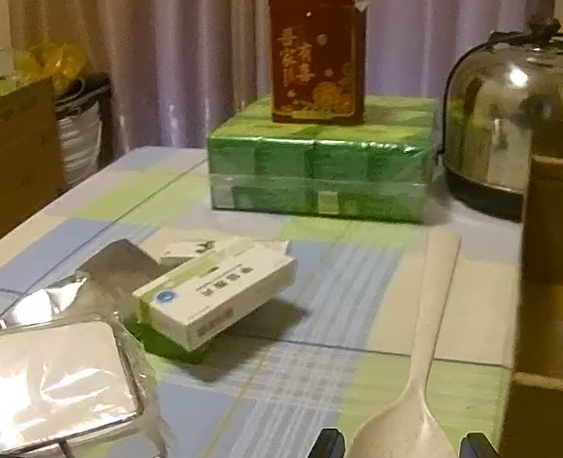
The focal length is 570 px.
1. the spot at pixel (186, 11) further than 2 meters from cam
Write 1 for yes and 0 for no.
0
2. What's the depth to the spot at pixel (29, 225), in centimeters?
about 71.2 centimeters
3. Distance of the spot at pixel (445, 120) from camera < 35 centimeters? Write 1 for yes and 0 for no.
0
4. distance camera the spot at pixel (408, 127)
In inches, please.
about 26.4 inches
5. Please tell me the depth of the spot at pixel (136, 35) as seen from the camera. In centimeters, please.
about 174.5 centimeters
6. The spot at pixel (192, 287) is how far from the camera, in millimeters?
about 443 millimeters
